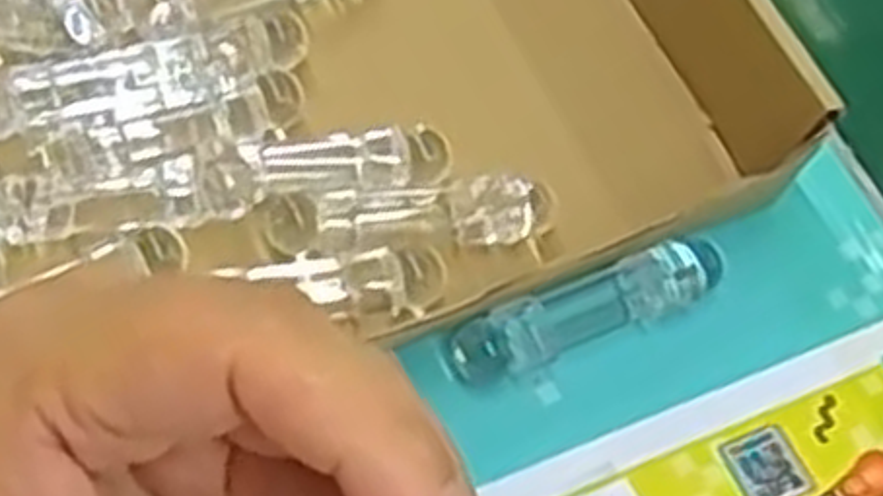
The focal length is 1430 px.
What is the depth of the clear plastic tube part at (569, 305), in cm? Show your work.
Edges: (448, 366), (720, 255)
Actual span ≈ 9.7 cm
Apparent span = √((720 - 448)² + (366 - 255)²) = 294 px
Depth = focal length × actual span / apparent span = 1430 × 9.7 / 294 = 47.2 cm
